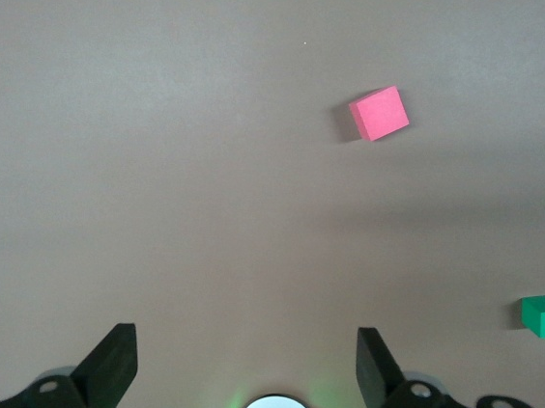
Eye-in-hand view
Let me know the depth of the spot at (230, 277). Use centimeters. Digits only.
66.2

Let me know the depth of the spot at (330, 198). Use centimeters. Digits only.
62.3

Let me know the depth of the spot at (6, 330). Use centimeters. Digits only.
70.1

